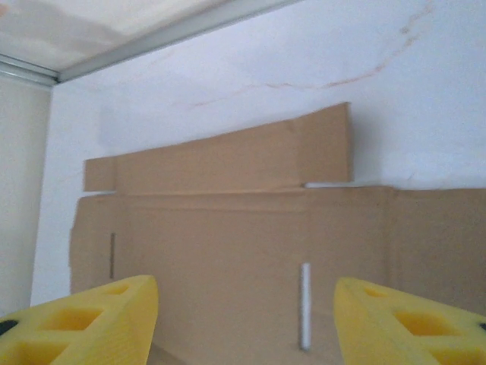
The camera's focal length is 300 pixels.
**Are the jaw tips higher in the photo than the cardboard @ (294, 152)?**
no

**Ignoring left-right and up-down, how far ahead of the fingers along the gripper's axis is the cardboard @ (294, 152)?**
13 cm

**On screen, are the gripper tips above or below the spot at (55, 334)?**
above

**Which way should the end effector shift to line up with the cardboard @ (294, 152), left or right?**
right

